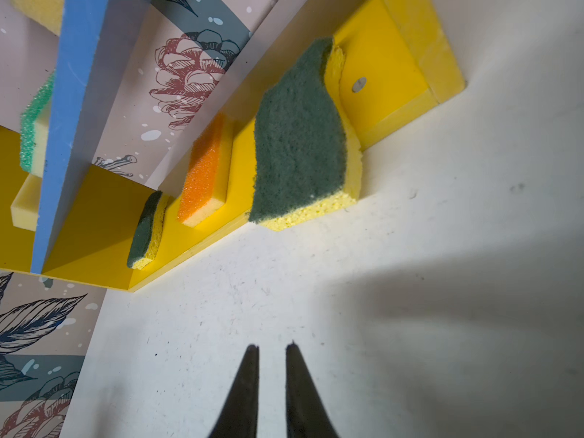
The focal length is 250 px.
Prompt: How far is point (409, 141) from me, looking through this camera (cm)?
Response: 13.1 centimeters.

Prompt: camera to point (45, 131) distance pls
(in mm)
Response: 157 millimeters.

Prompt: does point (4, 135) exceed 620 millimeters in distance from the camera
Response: No.

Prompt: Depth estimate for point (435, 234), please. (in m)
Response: 0.109 meters.

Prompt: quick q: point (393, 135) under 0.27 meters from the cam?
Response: Yes.

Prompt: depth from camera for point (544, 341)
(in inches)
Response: 3.1 inches.

